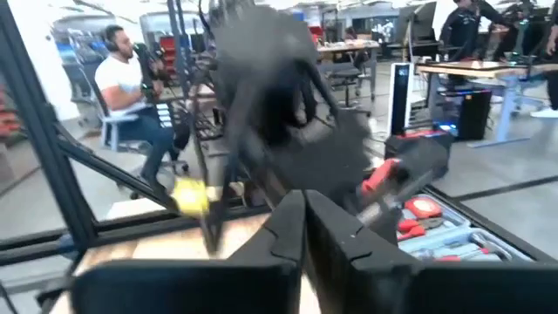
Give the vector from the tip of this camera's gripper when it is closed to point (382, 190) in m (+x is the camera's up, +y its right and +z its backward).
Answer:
(-0.005, 0.061, -0.084)

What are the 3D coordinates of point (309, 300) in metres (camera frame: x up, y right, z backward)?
(-0.213, 0.047, -0.416)

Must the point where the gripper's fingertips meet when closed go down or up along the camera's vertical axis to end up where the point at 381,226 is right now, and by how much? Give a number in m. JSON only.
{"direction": "down", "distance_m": 0.025}

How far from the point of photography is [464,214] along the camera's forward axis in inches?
21.43

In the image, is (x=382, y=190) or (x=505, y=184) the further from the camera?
(x=505, y=184)

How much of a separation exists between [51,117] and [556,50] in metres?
3.949

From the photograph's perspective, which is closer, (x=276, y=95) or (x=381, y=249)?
(x=381, y=249)

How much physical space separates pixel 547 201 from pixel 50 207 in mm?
3915

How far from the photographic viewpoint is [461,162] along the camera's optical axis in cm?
259.6

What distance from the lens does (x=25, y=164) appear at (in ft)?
11.095

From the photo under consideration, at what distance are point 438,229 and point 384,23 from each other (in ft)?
14.320

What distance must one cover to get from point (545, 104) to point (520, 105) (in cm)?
25.0

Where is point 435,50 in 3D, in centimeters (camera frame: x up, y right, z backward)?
(135.2, 201.8, -357.7)

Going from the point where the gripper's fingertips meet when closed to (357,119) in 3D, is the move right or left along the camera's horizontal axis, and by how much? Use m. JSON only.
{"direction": "right", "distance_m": 0.033}

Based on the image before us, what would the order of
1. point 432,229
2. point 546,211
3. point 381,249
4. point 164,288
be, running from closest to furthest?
1. point 164,288
2. point 381,249
3. point 432,229
4. point 546,211

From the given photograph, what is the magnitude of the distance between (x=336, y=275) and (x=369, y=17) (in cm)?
475.4

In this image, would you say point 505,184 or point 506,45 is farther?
point 506,45

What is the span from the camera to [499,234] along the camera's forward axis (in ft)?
1.581

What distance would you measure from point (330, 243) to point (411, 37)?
14.013 ft

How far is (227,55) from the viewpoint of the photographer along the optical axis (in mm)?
160

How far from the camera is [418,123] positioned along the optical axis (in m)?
3.207

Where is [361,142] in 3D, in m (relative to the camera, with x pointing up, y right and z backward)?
(0.007, 0.045, -0.150)

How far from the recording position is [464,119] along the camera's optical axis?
9.824 ft

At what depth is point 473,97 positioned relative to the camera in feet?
9.512

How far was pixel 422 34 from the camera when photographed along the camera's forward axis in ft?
11.975

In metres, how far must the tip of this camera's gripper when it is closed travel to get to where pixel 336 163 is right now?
0.048

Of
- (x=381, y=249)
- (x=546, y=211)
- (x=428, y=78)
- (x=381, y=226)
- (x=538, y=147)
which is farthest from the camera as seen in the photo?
(x=428, y=78)
